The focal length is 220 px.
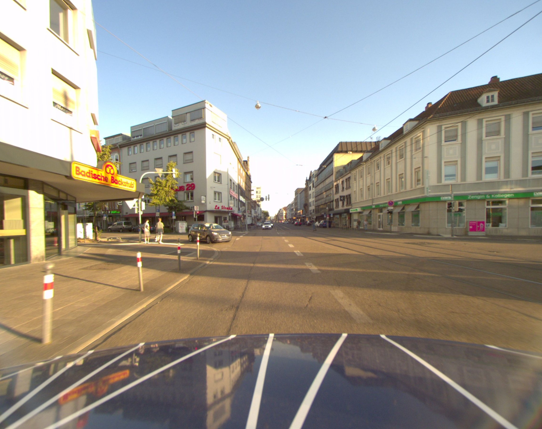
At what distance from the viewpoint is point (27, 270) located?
646 centimetres

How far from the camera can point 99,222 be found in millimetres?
44214

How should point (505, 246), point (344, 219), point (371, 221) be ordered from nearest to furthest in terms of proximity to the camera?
1. point (505, 246)
2. point (371, 221)
3. point (344, 219)

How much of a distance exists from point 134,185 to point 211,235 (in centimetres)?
622

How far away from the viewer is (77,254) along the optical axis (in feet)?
31.7

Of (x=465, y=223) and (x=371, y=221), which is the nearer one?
(x=465, y=223)

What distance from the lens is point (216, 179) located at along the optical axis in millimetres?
35389

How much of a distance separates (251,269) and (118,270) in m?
4.29

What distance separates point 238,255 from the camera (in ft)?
33.4

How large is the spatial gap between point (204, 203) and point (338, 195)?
31.3 meters

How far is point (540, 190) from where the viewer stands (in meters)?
18.1

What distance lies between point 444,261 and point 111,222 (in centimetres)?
4656

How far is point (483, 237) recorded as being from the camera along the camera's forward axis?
17.9 metres

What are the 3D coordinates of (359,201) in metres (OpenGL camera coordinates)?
(15.68, 2.17, -38.28)

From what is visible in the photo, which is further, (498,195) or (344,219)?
(344,219)

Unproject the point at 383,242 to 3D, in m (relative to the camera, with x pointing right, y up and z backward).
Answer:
(7.59, -1.89, -14.43)

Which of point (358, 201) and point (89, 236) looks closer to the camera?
point (89, 236)

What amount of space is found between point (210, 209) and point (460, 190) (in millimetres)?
30082

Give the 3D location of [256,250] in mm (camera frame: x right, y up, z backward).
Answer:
(-800, -2011, -11932)

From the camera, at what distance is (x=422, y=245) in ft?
40.8

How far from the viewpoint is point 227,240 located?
49.1 ft

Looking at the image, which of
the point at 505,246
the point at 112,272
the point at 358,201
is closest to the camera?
the point at 112,272

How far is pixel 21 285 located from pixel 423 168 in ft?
93.0
